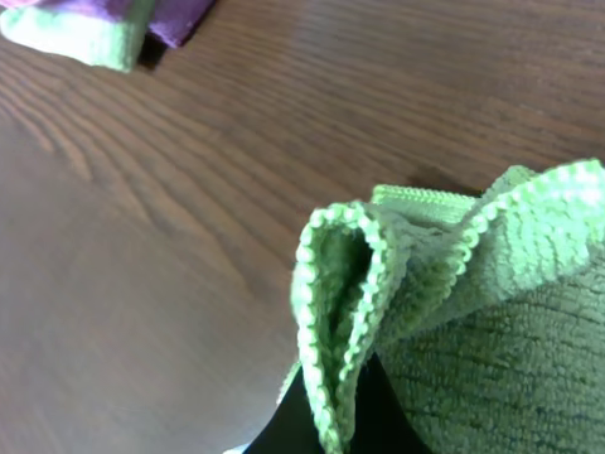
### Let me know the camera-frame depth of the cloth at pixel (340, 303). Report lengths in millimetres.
The cloth at pixel (340, 303) has a depth from the camera of 84 mm.

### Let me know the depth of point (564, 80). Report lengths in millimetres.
Point (564, 80) has a depth from the camera of 164 mm.

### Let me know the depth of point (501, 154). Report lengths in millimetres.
Point (501, 154) has a depth from the camera of 169 mm.

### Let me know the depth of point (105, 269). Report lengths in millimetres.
Point (105, 269) has a depth from the camera of 266 mm.

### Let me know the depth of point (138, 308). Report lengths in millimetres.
Point (138, 308) has a depth from the camera of 243 mm.

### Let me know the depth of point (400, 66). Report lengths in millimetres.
Point (400, 66) has a depth from the camera of 205 mm.

